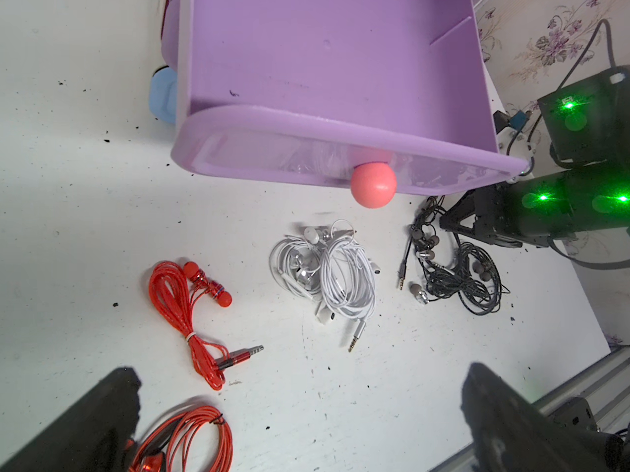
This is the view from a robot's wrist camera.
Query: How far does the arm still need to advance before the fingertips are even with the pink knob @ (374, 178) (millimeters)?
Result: 89 millimeters.
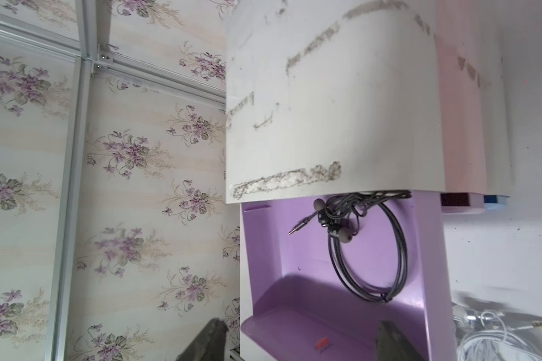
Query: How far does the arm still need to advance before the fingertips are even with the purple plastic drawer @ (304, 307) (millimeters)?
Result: 122 millimeters.
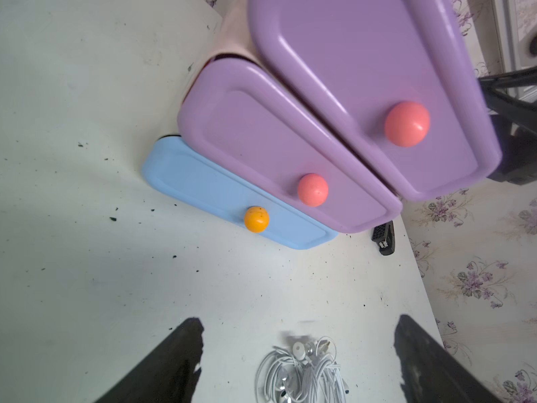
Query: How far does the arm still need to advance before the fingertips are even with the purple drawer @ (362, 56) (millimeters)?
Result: 70 millimeters.
